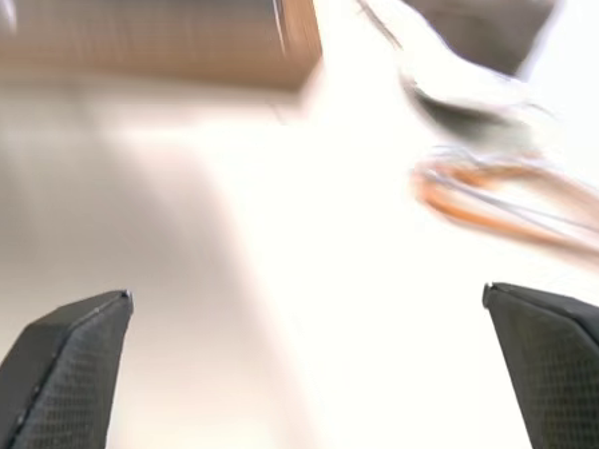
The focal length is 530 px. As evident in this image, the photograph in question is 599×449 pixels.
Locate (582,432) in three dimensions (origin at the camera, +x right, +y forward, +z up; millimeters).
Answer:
(39, 73, -28)

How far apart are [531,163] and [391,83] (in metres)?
0.134

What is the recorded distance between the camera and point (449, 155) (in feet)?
1.373

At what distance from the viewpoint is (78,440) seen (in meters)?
0.069

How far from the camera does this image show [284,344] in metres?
0.233

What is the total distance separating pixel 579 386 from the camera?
0.074 meters

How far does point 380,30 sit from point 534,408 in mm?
459

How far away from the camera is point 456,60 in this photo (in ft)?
1.419

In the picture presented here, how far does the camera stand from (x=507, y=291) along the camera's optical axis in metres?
0.098

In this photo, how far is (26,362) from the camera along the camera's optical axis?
0.065m

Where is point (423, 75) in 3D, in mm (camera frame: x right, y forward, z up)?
(99, 443, 120)

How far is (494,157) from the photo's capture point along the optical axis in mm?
426

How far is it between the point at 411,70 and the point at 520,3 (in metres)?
0.091

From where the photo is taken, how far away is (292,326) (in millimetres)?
242

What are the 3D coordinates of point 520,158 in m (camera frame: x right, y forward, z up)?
(0.176, 0.438, 0.052)
